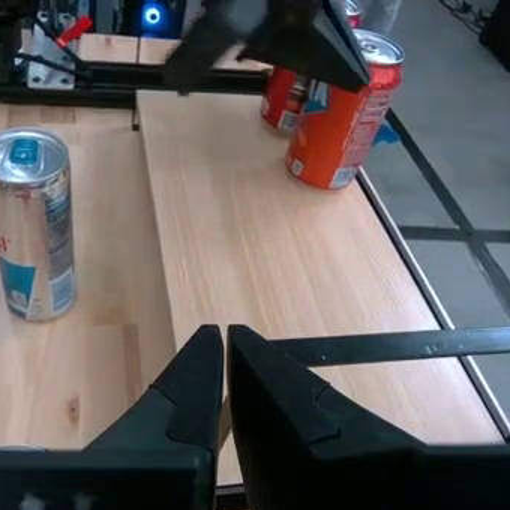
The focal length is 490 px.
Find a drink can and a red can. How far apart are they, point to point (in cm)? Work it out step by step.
Drink can: pixel (24, 156), depth ≈ 28.0 cm
Red can: pixel (341, 119), depth ≈ 38.3 cm
Difference in the image plane ≈ 22.2 cm
Depth difference = 38.3 − 28.0 = 10.3 cm
Distance = √(difference in the image plane² + depth difference²) = √(22.2² + 10.3²) = 24.5 cm
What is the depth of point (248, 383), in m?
0.083
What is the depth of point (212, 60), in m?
0.225
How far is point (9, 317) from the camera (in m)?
0.363
